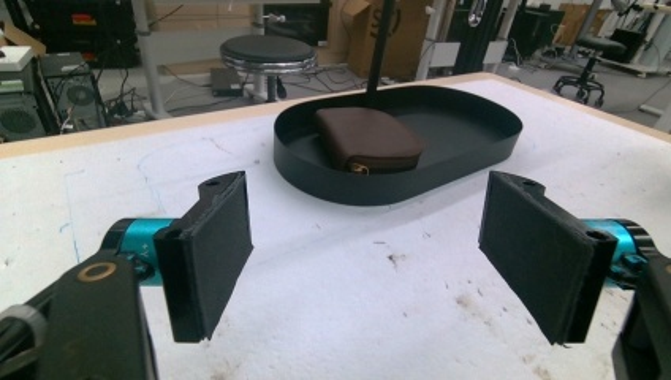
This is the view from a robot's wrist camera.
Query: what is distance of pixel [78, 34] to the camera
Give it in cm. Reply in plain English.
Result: Seen from the camera, pixel [78, 34] lies at a depth of 208.2 centimetres.
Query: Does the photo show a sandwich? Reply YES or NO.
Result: NO
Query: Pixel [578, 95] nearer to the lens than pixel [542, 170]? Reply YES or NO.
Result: NO
